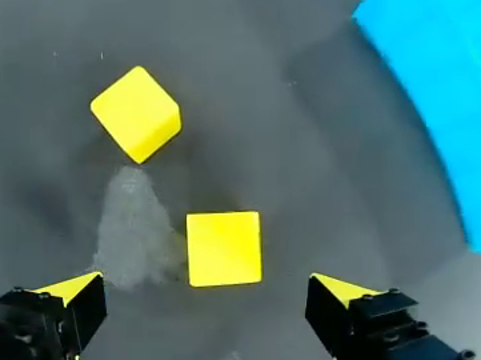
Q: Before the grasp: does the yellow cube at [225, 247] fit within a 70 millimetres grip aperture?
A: Yep
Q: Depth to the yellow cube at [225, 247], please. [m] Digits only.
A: 0.113
